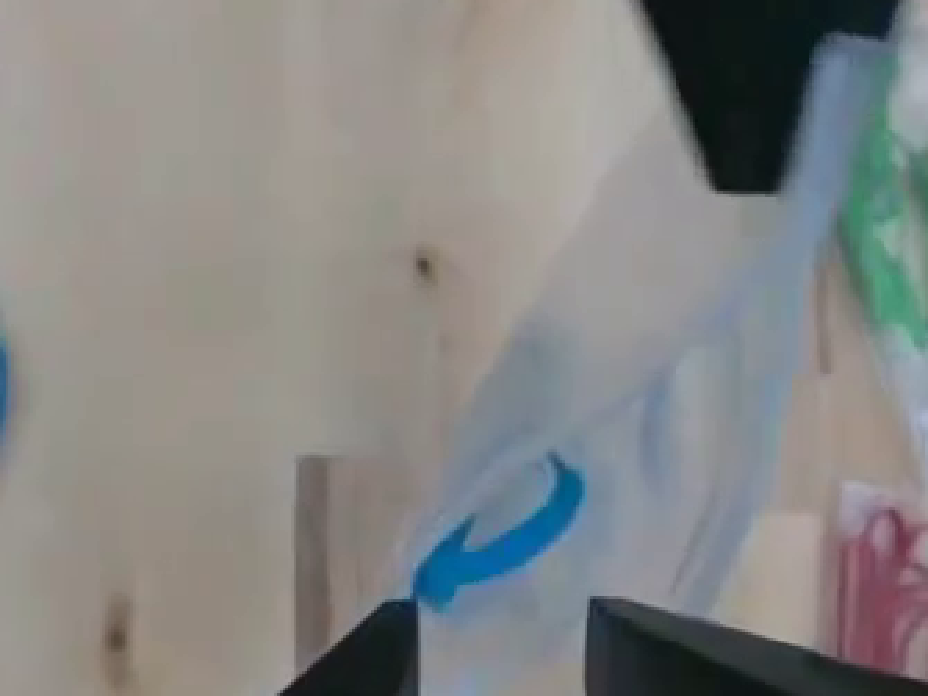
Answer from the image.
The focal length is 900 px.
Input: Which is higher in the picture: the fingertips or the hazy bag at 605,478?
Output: The hazy bag at 605,478
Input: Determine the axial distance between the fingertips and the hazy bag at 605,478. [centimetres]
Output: 17.3 cm
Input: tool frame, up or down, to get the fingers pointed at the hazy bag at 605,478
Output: Down
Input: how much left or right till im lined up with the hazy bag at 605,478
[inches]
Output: Right: 2.0 in
